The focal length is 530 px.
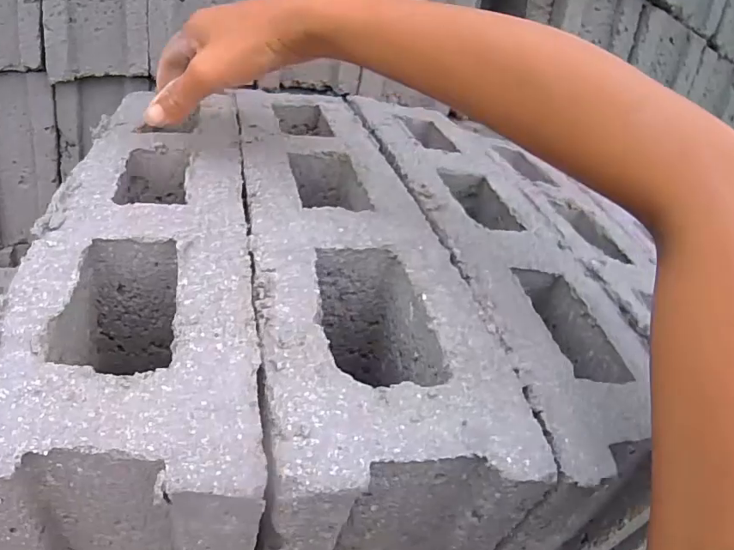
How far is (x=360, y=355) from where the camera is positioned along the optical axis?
28.5 centimetres

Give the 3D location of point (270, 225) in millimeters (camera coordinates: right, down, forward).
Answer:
(-45, -23, 244)

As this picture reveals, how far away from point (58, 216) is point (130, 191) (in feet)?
0.328

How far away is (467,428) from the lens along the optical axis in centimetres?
16.6

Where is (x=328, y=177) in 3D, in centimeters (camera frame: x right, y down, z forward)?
(-2.4, -6.5, 34.7)

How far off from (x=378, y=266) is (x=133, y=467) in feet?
0.504

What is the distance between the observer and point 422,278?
235mm

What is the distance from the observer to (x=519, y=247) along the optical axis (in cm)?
28.7

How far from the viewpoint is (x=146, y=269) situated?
223 millimetres

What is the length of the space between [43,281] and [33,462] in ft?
0.264

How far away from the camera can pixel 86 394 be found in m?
0.136

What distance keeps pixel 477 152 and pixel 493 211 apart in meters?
0.081

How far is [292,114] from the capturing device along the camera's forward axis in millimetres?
433

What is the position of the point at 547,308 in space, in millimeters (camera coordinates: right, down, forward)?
(105, 16, 295)

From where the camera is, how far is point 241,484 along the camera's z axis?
0.421 feet

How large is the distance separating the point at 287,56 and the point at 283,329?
0.512 feet

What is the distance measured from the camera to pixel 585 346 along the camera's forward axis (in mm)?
259
